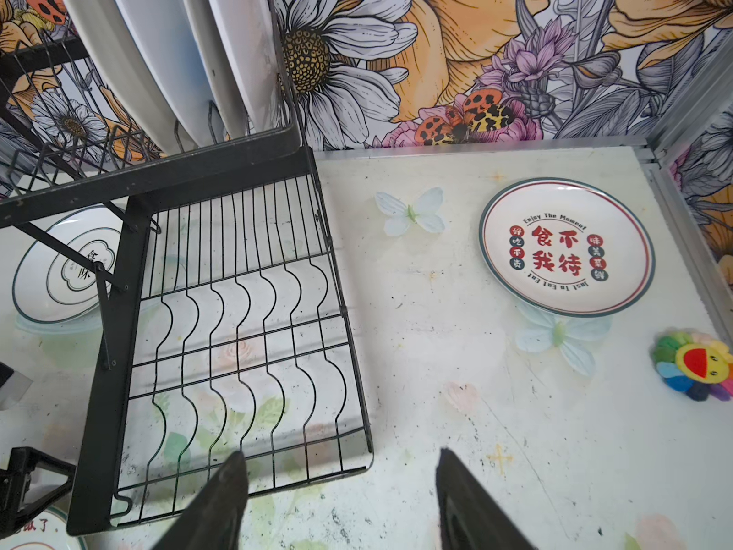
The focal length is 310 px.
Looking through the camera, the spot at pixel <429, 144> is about 57 cm away.
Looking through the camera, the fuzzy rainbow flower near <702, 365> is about 35 cm away.
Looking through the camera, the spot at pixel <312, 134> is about 55 cm away.
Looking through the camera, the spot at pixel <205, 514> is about 6 cm away.
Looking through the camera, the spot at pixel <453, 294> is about 41 cm away.
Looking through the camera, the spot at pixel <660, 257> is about 43 cm away.
